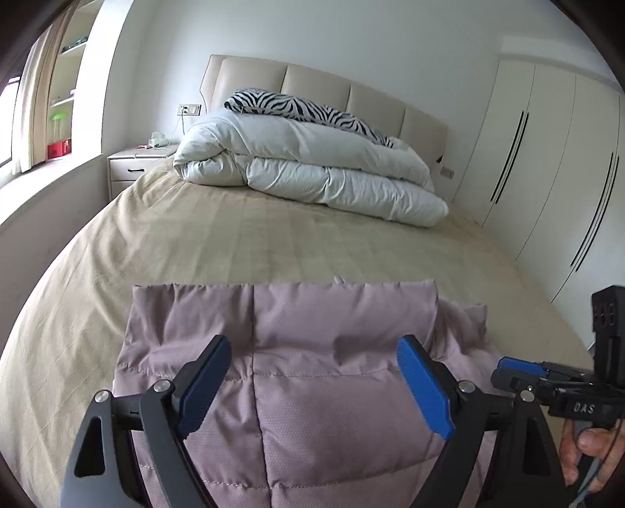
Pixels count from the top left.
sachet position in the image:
Not visible
lens-to-point (423, 107) distance:
56.7 inches
rolled duvet position in the image:
(312, 167)
bed (x, y):
(273, 242)
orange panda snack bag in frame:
0
straight-line distance point (306, 242) to point (186, 397):
18.6 inches
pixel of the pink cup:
Not in frame
